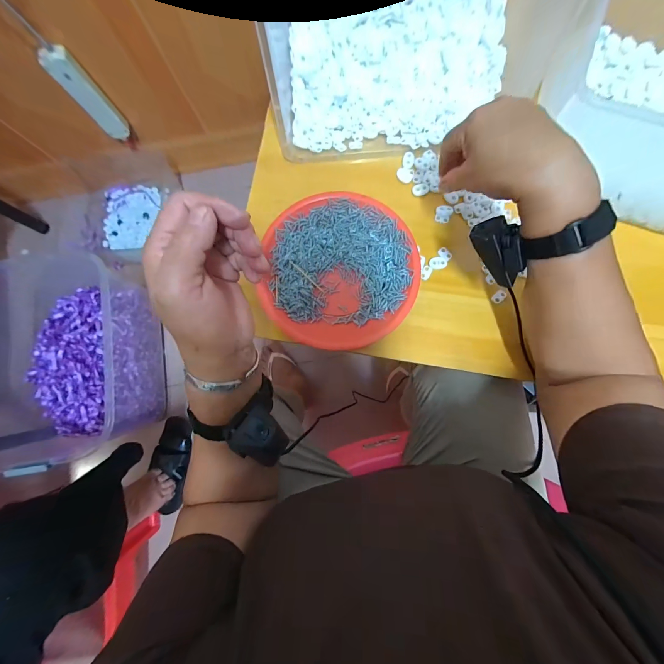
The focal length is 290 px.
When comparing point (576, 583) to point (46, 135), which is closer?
point (576, 583)

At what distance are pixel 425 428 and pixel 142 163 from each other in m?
1.092

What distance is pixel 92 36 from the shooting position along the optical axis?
1.865 feet

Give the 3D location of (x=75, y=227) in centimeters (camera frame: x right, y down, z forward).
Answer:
(-82.9, -33.6, 92.3)

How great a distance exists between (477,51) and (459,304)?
0.313 metres

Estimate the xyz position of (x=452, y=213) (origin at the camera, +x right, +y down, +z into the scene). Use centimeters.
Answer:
(15.9, -15.7, 37.7)

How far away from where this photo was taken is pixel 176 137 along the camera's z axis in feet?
2.825

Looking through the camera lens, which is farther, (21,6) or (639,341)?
(21,6)

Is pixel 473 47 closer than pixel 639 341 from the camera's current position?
No

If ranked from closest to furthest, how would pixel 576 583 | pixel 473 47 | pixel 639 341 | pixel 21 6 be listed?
pixel 576 583, pixel 639 341, pixel 473 47, pixel 21 6

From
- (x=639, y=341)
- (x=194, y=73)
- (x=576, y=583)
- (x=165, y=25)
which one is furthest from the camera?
(x=194, y=73)

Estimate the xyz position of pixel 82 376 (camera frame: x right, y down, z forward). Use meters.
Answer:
(-0.633, 0.112, 0.725)

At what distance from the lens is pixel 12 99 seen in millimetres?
646

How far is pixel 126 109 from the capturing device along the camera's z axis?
0.743m

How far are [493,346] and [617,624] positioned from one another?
0.854 feet

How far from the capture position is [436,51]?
1.176 ft

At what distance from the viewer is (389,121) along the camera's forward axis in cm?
38.5

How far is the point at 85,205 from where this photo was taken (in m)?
0.940

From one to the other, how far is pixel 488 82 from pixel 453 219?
0.172m

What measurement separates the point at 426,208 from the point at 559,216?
7.05 inches

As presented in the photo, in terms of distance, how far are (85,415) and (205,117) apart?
2.812 feet

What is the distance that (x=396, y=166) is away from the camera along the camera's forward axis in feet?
1.273

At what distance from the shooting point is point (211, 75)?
0.728 m
